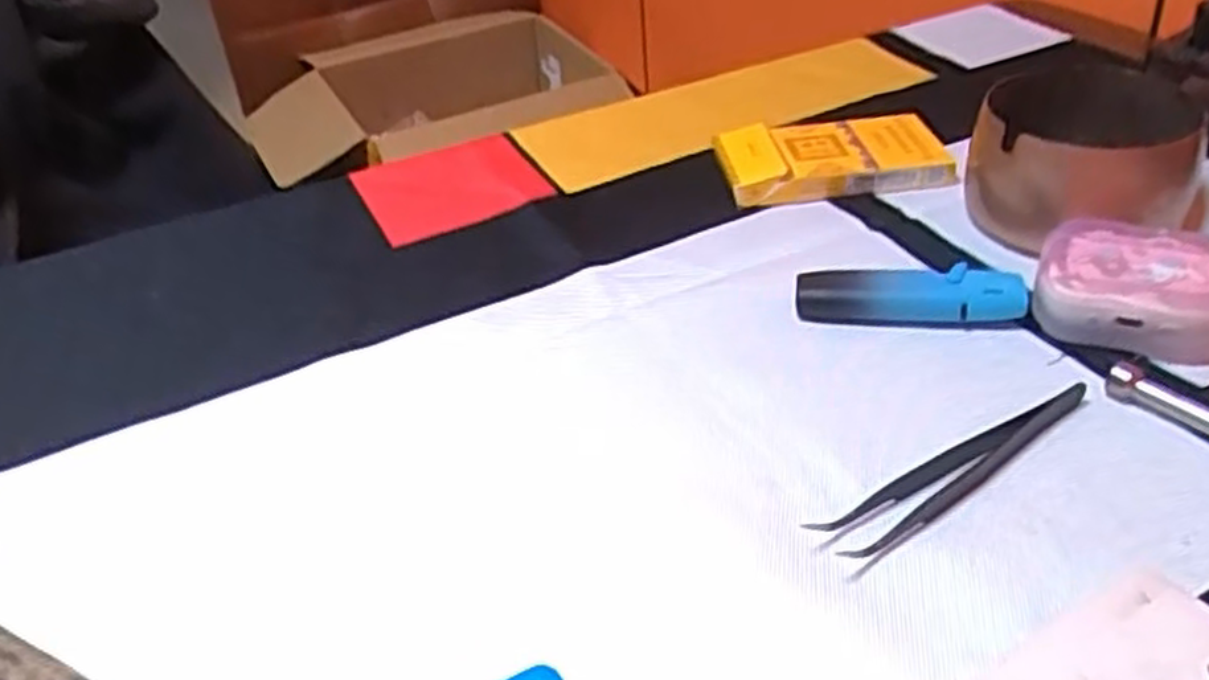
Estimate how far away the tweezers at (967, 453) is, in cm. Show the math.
Edges: (810, 530), (1085, 385)
True size parallel to the image plane ≈ 9.6 cm
Size in pixels = sqrt((1085 - 810)^2 + (530 - 385)^2) = 311 px
Focal length ≈ 1010 px
Distance = focal length * true size / size in pixels = 1010 * 9.6 / 311 = 31.2 cm
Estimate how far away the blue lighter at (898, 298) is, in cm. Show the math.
Edges: (795, 294), (1029, 294)
True size parallel to the image plane ≈ 8.9 cm
Size in pixels = 1029 - 795 = 234 px
Distance = focal length * true size / size in pixels = 1010 * 8.9 / 234 = 38.4 cm
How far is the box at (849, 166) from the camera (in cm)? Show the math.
Edges: (722, 171), (947, 150)
True size parallel to the image plane ≈ 10.6 cm
Size in pixels = sqrt((947 - 722)^2 + (171 - 150)^2) = 226 px
Distance = focal length * true size / size in pixels = 1010 * 10.6 / 226 = 47.4 cm
